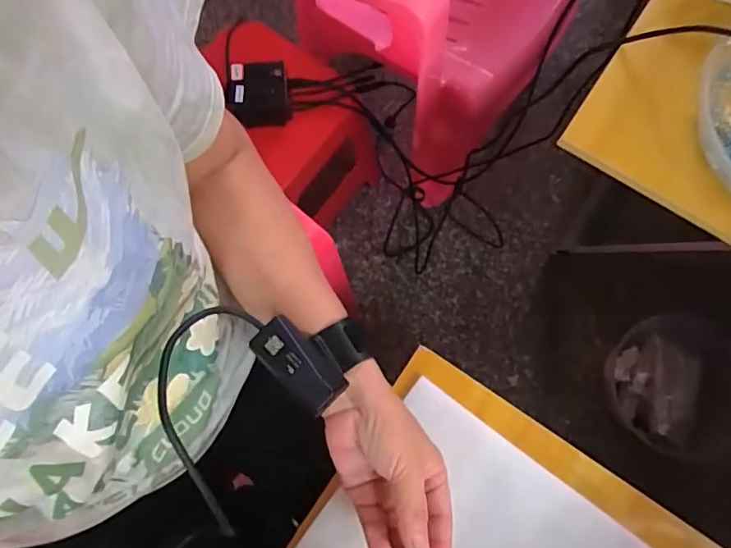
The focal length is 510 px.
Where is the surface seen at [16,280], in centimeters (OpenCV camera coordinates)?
(-15.8, 0.3, 23.1)

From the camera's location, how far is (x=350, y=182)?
1147 millimetres

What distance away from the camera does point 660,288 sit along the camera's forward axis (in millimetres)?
1072

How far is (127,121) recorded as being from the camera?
0.258 meters

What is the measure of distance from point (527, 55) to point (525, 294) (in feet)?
1.575

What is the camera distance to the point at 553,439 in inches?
17.83

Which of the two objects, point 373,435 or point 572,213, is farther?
point 572,213

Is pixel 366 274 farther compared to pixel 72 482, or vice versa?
pixel 366 274

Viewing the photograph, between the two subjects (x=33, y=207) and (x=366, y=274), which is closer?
(x=33, y=207)

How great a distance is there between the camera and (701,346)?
3.297 ft

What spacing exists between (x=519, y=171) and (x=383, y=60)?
0.515 meters

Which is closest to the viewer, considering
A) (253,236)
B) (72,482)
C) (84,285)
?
(84,285)

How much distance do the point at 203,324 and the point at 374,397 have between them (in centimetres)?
15.2

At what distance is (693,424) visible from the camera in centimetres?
92.8

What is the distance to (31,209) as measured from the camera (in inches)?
8.60

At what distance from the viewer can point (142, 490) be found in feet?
1.399

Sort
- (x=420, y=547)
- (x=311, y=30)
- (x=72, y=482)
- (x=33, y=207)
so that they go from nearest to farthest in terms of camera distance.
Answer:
1. (x=33, y=207)
2. (x=72, y=482)
3. (x=420, y=547)
4. (x=311, y=30)

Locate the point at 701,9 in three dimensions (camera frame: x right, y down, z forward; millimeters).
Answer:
(367, -290, 559)

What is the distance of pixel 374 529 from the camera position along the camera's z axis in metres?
0.375

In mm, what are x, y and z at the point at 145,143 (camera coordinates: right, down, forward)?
(-118, -70, 274)

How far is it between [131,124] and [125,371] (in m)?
0.142

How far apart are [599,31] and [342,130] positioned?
108.5 centimetres

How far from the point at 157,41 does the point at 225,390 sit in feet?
0.977
